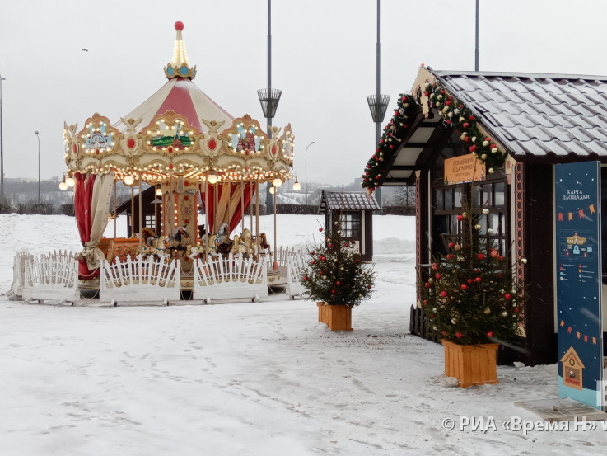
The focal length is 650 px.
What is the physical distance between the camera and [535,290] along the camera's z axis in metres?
7.26

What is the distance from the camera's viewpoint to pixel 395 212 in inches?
1795

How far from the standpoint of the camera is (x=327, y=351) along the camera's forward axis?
336 inches

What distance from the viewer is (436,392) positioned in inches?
252

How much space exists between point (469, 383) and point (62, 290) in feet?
32.8

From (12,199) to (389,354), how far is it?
50.6 metres

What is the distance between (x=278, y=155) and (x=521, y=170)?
29.8 feet

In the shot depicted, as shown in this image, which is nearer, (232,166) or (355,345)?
(355,345)

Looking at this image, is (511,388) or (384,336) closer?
(511,388)

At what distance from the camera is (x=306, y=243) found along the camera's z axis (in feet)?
96.1

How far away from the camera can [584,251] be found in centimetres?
547

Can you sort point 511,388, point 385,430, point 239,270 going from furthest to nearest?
1. point 239,270
2. point 511,388
3. point 385,430

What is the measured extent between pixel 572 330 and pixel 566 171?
1.38m

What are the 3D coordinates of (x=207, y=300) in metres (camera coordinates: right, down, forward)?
(-2.10, 1.58, 14.07)

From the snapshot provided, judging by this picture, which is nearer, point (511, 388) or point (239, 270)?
point (511, 388)

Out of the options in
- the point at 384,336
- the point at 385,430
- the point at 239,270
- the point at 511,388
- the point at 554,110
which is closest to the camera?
the point at 385,430

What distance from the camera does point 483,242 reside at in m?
7.03

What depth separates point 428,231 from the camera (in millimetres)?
9654

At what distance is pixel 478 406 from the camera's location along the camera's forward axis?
587 cm

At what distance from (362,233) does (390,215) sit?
47.8 ft

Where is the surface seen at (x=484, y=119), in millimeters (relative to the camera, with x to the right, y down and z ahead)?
(2027, -1209, 7318)

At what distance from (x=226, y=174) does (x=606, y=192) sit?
34.9ft

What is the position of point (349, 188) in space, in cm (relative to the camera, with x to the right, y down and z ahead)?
(501, -432, 7091)
